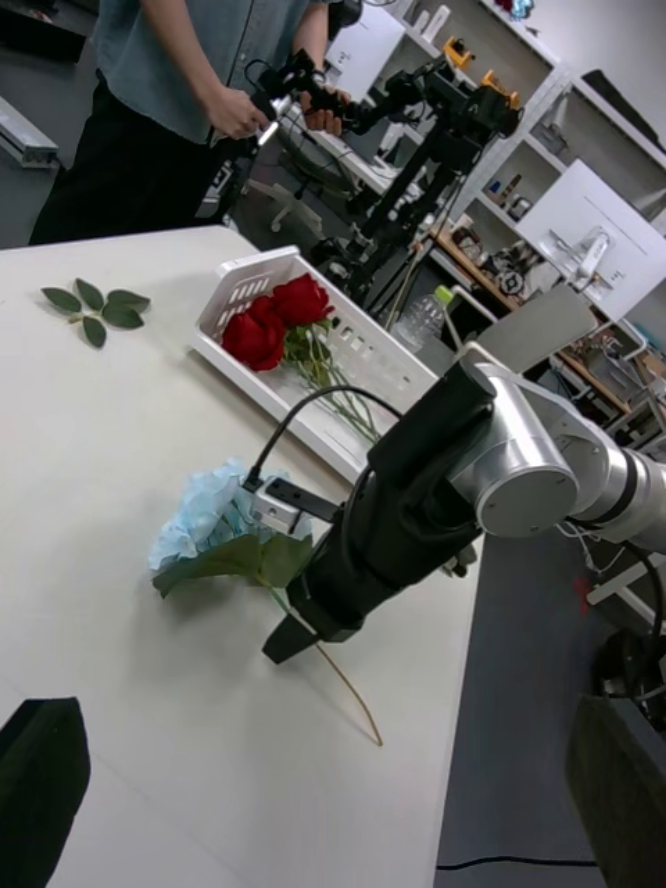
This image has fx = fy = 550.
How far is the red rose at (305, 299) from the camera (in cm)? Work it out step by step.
Actual size ≈ 7.9 cm
Endpoints: (275, 312), (324, 292)
Size in the image = √((324 - 275)² + (312 - 292)²) = 53 px
Depth = focal length · actual size / size in the image = 550 · 7.9 / 53 = 82.0 cm
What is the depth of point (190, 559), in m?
0.423
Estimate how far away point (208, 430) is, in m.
0.638
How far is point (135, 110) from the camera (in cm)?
110.3
